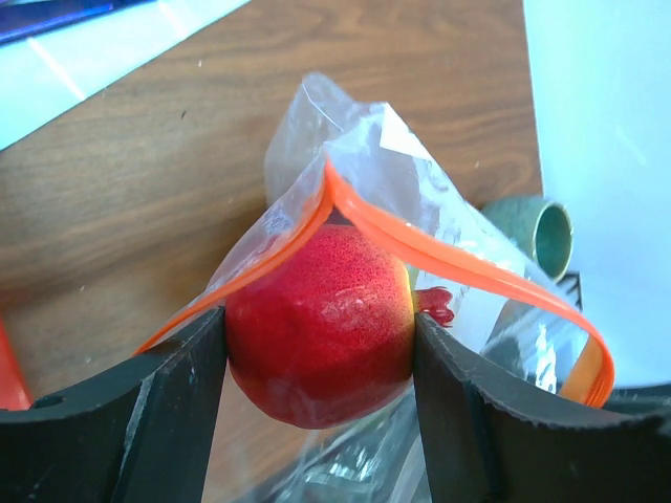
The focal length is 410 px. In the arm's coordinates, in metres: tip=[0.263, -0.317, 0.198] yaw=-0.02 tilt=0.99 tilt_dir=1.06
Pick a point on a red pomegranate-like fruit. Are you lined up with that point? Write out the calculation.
Red pomegranate-like fruit: at (316, 314)
Spot straight below the gripper: (319, 322)
Offset right in the image ≈ -0.017 m
Offset up in the image ≈ 0.007 m
Image right, in the arm's axes = (cos(yaw), sin(yaw)) = (cos(-0.02), sin(-0.02)) = (1.000, -0.020)
Image up, in the arm's axes = (-sin(yaw), cos(yaw)) = (0.020, 1.000)
Move = offset right * image right + offset up * image up = -0.017 * (1.000, -0.020) + 0.007 * (0.020, 1.000) = (-0.017, 0.007) m
Goal = tip + move = (0.263, -0.317) + (-0.017, 0.007) = (0.246, -0.310) m
Distance to move = sqrt((-0.017)^2 + 0.007^2) = 0.018 m
Lined up (within 0.02 m)? 0.018 < 0.02, so yes
